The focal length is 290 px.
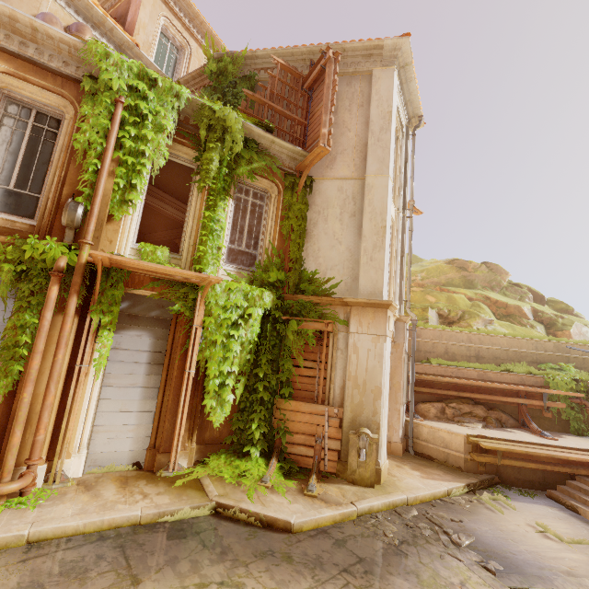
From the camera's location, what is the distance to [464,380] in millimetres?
10758

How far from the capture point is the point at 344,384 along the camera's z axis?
787 centimetres

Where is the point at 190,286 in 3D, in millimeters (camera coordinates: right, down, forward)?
(-2587, -195, 7359)

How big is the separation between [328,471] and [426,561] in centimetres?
295

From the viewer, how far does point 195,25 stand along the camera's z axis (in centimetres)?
1302

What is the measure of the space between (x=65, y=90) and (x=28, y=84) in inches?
26.0

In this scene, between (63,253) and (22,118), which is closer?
(63,253)

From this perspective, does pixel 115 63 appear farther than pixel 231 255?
No

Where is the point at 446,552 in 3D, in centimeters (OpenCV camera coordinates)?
(265, 450, 513)

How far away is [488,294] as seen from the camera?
2150 cm

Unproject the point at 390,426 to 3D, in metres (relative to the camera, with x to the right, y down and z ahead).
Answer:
(3.17, 4.35, 9.70)

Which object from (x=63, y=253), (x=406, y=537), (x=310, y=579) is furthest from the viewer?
(x=63, y=253)

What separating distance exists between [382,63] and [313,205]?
5.30 metres

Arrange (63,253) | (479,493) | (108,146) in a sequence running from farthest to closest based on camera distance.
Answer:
(479,493) > (108,146) > (63,253)

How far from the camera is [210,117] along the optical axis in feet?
25.1

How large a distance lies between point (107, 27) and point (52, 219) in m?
8.16

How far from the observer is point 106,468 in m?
6.33

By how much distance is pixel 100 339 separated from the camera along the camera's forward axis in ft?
20.2

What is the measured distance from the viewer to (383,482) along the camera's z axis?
24.0ft

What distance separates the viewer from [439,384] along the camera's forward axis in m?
11.7

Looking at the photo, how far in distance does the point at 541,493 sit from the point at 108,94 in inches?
585

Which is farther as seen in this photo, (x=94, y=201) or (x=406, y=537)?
(x=94, y=201)

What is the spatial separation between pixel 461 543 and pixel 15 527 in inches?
289
